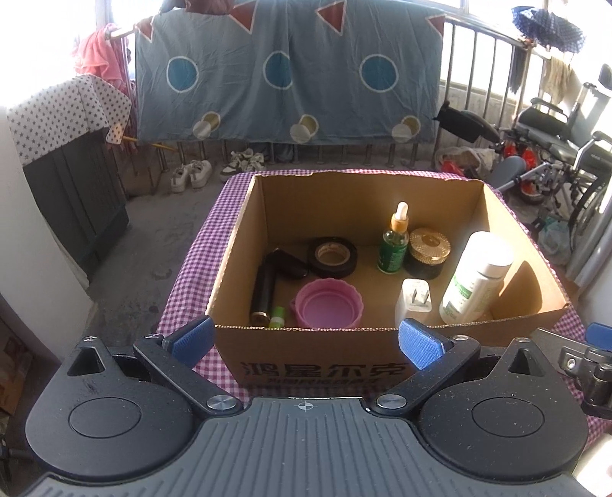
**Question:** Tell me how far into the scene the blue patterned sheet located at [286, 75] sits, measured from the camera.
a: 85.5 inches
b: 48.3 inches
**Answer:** b

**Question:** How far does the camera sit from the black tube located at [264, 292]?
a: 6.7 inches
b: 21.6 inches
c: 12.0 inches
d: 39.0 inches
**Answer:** c

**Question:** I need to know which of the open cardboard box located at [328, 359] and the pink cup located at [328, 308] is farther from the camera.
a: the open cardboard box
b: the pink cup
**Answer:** b

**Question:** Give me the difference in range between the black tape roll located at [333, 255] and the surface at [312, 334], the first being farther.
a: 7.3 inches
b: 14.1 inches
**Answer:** a

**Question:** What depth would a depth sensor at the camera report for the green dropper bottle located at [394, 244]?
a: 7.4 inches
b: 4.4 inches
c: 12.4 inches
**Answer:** c

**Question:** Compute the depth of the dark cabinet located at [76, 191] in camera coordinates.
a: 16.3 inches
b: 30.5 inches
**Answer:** b

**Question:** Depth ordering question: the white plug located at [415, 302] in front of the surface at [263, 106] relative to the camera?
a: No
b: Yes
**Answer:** b

